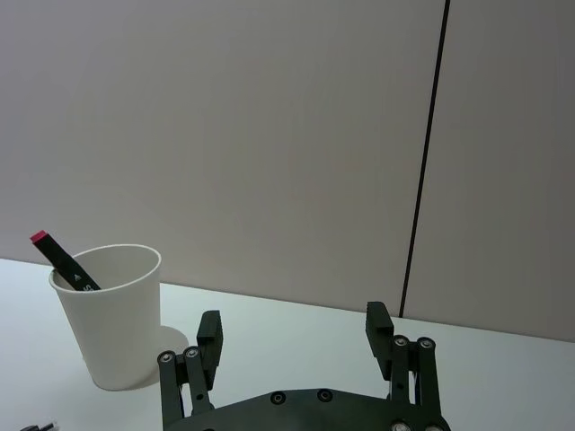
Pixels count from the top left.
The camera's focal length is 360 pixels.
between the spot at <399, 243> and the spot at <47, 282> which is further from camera The spot at <47, 282>
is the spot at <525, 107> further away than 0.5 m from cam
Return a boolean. False
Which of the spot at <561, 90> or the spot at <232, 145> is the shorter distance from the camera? The spot at <561, 90>
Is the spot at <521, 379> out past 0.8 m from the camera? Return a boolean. False
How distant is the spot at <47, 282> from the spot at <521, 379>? 0.596 m
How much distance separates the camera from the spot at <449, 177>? 0.364 m
